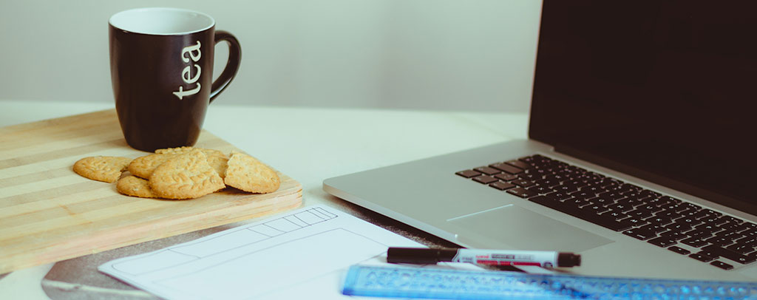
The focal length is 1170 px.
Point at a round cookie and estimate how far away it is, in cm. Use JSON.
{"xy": [185, 177], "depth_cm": 90.3}
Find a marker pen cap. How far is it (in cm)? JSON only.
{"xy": [418, 256], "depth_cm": 83.0}
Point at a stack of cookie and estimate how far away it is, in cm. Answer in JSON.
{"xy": [181, 173], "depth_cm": 90.7}
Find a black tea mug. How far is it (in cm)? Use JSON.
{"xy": [165, 74], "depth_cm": 96.8}
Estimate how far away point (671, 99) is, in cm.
99.5
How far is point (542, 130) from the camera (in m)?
1.100
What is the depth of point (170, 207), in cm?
88.5
